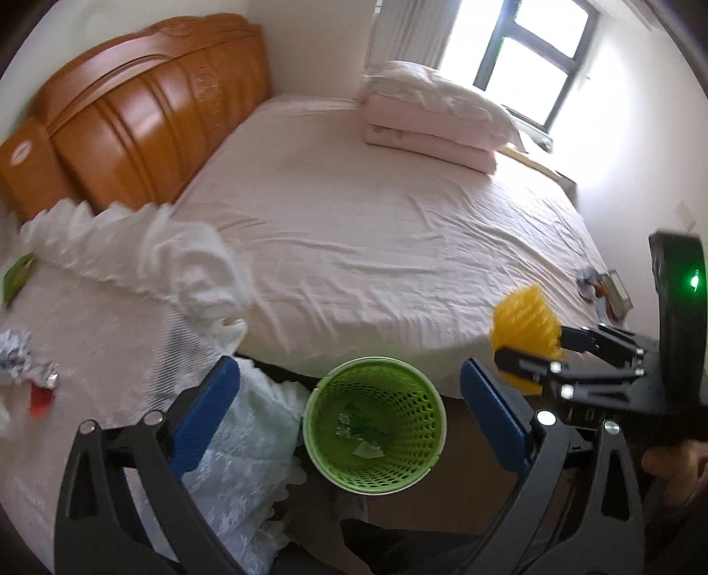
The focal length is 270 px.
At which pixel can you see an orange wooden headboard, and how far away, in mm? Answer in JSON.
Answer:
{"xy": [146, 111], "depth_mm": 454}

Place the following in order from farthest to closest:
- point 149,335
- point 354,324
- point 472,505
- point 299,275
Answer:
point 472,505
point 299,275
point 354,324
point 149,335

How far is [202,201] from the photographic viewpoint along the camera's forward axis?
706mm

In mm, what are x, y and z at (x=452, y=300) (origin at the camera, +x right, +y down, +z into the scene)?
(255, 28, 645)

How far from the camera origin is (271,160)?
0.863m

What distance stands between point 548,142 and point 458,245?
7.123 feet

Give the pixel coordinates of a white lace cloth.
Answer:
(239, 460)

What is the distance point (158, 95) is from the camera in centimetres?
47.5

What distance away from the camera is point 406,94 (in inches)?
32.28

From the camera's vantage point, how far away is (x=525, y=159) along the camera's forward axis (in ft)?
4.361

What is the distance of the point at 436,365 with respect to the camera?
1.907 ft

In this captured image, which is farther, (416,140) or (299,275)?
(416,140)

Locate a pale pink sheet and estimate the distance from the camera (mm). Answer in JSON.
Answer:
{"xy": [376, 230], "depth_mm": 741}

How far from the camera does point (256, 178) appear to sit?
797 mm

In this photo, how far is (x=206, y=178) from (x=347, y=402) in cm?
81.2

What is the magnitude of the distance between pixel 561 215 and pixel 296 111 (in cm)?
147.3

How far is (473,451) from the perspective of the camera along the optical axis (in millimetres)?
878

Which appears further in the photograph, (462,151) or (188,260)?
(462,151)

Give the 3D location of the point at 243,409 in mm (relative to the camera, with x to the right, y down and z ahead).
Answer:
(-149, 171, 338)

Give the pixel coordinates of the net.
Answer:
(525, 325)

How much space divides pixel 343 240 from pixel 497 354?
579 mm

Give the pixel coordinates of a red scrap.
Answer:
(41, 400)

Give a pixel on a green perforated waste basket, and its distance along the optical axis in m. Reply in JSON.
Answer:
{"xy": [374, 425], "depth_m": 0.650}
